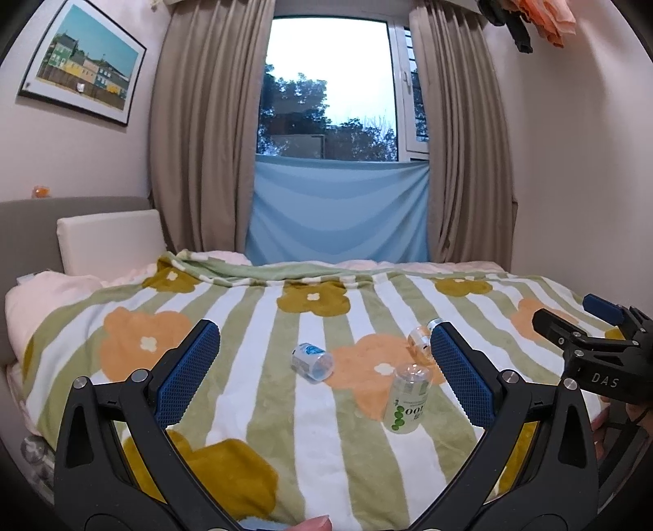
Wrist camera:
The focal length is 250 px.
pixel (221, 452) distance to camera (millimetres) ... 240
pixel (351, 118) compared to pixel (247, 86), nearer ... pixel (247, 86)
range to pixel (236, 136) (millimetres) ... 1078
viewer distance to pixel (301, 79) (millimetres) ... 1176
